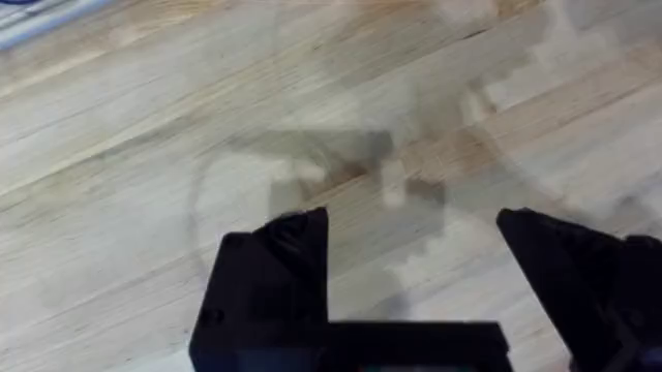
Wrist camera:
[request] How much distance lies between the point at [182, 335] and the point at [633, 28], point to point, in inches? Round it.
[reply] A straight line from the point at [182, 335] to the point at [633, 28] would be 24 inches long.
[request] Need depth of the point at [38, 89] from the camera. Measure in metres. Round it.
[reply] Measured from the camera, the point at [38, 89] is 0.40 metres away.
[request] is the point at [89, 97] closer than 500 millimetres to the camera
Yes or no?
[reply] yes
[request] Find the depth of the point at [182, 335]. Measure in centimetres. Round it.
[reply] The point at [182, 335] is at a depth of 41 centimetres.
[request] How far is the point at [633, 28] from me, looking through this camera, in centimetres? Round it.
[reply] The point at [633, 28] lies at roughly 43 centimetres from the camera.
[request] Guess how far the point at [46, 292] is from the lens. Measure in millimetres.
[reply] The distance between the lens and the point at [46, 292] is 402 millimetres.
